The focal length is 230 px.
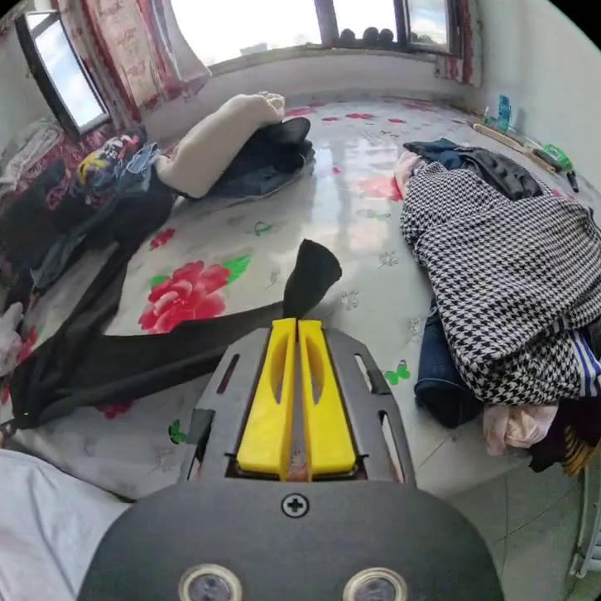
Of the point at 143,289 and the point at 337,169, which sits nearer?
the point at 143,289

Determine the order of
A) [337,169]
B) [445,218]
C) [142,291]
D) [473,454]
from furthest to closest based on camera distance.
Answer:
[337,169] > [142,291] > [445,218] > [473,454]

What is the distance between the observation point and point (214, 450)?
5.5cm

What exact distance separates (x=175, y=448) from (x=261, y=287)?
25.3 centimetres

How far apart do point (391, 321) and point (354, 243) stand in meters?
0.152

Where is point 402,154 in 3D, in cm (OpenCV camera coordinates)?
(29.5, -42.3, 56.7)

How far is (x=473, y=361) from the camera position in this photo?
0.165 meters

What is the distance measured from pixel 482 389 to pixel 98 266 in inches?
32.86

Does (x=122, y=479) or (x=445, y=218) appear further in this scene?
(x=445, y=218)

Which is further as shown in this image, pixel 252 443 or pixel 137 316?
pixel 137 316

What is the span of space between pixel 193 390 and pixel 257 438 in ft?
0.837

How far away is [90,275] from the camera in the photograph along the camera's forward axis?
0.501 meters

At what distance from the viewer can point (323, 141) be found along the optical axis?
68.4 cm

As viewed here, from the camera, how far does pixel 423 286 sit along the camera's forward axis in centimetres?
31.0

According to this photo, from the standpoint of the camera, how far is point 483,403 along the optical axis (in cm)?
18.1

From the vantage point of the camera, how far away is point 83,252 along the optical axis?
1.941 ft

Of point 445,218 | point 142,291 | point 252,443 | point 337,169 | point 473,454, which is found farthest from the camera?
point 337,169

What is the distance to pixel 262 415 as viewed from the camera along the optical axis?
0.221ft

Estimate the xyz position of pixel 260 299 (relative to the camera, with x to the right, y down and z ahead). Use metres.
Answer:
(-0.058, -0.002, 0.335)

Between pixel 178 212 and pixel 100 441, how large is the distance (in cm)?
56.4

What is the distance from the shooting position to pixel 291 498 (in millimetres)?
41

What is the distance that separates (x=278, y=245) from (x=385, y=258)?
0.179 meters

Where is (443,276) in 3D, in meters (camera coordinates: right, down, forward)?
(0.165, -0.031, 0.241)
